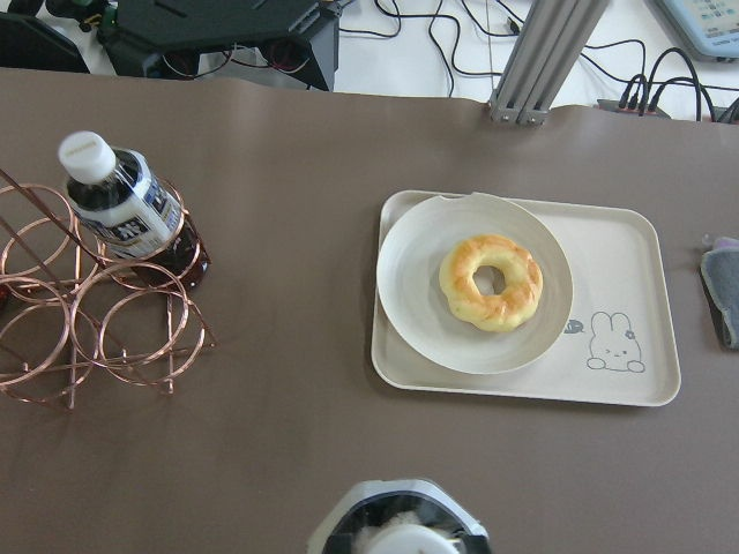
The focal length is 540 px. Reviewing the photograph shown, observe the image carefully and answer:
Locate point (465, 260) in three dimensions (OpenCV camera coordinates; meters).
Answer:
(0.101, -0.021, 0.566)

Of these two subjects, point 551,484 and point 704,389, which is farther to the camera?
point 704,389

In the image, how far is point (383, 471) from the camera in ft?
1.672

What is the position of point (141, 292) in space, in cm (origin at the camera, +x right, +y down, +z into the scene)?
(-23.5, 1.3, 55.3)

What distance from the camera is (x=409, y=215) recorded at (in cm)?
59.8

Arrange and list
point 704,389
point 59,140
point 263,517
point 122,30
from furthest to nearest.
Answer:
point 122,30 → point 59,140 → point 704,389 → point 263,517

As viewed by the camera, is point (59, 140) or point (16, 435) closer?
point (16, 435)

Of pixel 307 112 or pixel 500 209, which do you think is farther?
pixel 307 112

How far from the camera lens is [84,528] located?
1.549 ft

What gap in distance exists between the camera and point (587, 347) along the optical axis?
56.1 cm

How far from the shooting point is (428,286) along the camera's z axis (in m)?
0.577

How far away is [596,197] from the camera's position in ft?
2.112

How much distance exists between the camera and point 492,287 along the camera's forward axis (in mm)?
583

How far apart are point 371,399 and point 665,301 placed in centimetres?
34.4

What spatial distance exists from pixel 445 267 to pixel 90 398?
0.375 m

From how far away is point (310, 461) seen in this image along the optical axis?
1.668 feet

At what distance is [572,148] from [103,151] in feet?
1.736

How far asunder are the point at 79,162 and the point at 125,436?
263 millimetres

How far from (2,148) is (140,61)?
245 mm

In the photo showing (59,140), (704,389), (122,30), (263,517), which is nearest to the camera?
(263,517)

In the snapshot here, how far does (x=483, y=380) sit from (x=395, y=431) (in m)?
0.103

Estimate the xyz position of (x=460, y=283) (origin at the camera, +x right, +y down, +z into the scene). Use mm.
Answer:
(93, 3, 555)

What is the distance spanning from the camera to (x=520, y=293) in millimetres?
553
